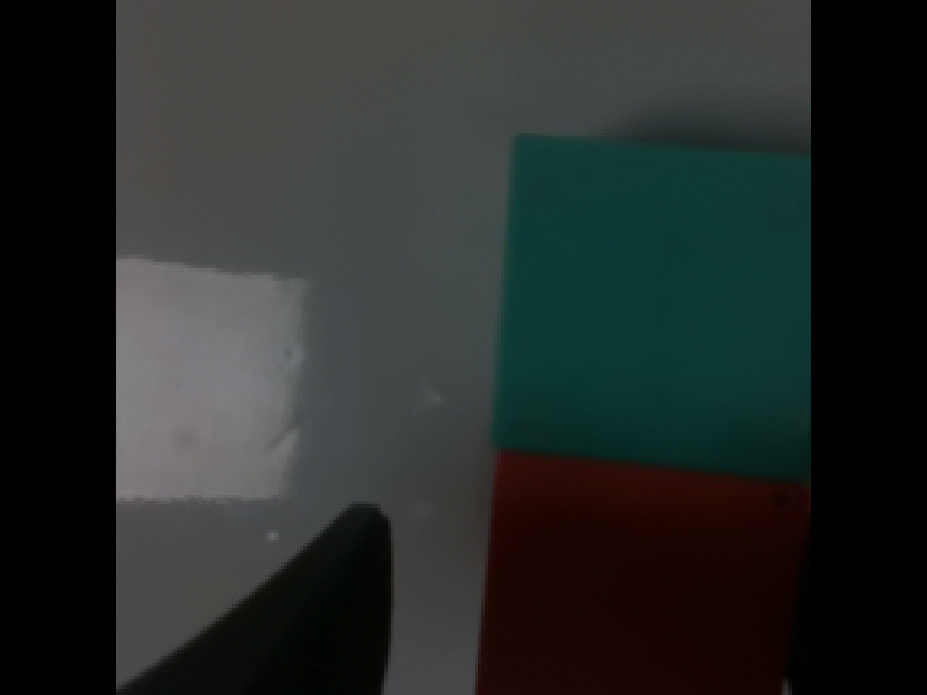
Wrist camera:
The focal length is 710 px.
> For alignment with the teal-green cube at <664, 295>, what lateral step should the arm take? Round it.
1 cm right
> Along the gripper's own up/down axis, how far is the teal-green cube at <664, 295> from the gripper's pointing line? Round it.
4 cm up
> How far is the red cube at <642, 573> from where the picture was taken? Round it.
about 10 cm
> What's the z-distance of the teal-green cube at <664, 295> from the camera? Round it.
about 10 cm
